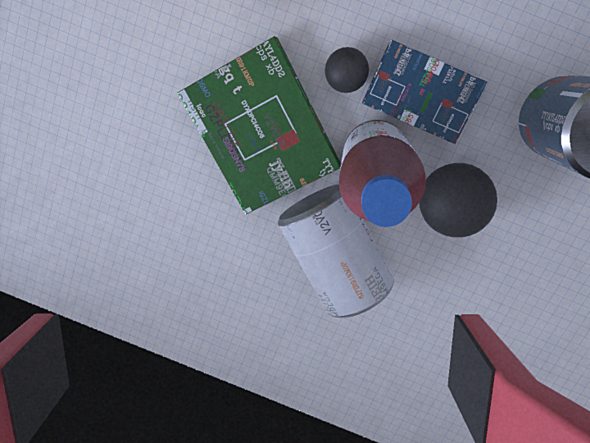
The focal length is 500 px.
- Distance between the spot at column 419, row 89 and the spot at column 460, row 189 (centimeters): 9.7
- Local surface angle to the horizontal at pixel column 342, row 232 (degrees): 31
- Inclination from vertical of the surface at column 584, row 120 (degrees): 90
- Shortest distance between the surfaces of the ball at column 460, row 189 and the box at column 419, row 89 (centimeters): 1.7
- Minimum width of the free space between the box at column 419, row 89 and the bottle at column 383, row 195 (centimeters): 0.7
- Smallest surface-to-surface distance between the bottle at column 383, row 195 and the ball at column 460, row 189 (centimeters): 1.9
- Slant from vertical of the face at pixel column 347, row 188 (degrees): 25
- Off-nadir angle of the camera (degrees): 18
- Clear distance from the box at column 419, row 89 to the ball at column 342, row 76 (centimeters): 0.5
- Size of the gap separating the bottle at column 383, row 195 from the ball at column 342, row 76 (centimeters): 3.1
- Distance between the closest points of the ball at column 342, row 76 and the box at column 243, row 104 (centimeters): 2.5
